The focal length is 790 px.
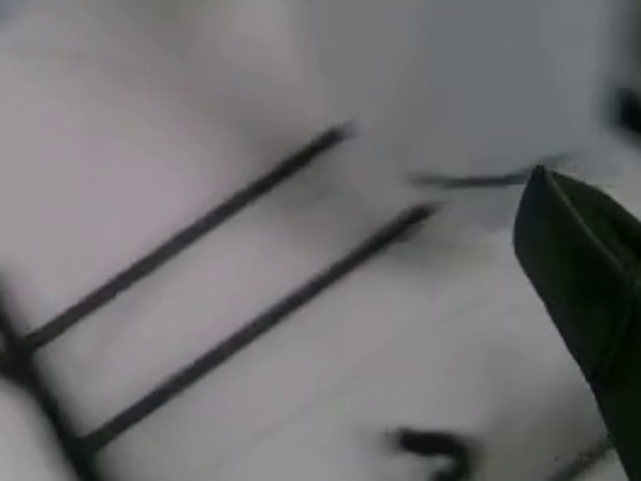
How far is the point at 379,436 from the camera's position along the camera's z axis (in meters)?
0.835

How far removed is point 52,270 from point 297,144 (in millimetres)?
341

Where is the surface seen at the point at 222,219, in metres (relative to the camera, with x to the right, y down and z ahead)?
(-0.119, -0.025, 0.947)

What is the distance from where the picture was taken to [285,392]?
33.78 inches

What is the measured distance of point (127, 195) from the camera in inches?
38.37

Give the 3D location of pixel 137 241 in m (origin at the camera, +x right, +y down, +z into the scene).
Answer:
(-0.222, 0.002, 0.943)

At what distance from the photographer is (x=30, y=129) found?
1029 millimetres

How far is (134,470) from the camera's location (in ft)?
2.703

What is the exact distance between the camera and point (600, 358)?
181mm

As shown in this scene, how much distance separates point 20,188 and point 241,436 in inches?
17.20

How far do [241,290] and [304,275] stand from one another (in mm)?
73

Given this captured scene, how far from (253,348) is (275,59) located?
0.401m

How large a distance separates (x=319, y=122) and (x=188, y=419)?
40.2 cm

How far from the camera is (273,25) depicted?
108.7cm

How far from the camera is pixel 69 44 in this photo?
1.095 m

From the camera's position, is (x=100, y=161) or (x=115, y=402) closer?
(x=115, y=402)

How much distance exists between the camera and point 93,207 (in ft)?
3.175

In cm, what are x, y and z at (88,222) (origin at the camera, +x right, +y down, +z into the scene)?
(-28.9, -2.3, 95.9)

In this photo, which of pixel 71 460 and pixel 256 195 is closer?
pixel 71 460

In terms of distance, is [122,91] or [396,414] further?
[122,91]

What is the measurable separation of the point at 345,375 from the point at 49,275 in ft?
1.214
